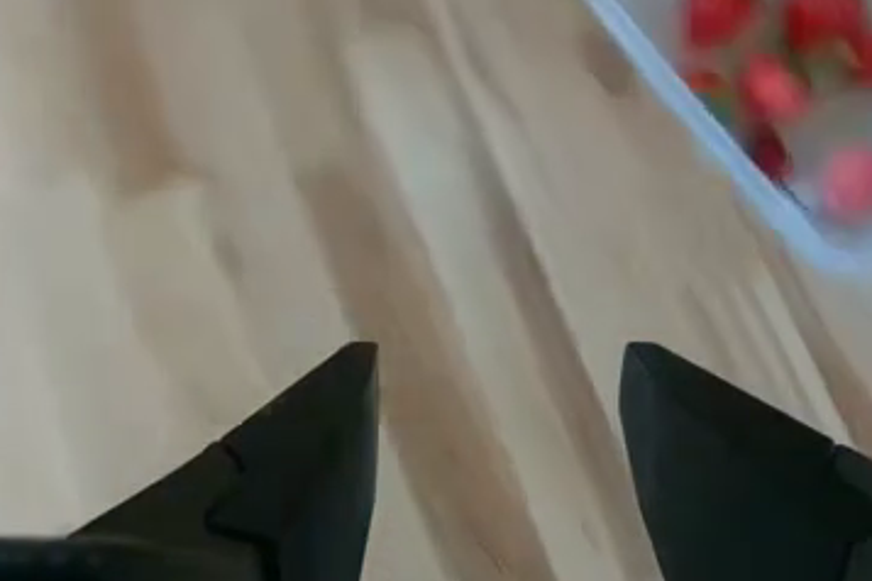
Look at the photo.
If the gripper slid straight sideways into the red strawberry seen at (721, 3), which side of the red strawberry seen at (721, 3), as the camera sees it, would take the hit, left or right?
left
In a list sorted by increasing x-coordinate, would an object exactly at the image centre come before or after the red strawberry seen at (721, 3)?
before
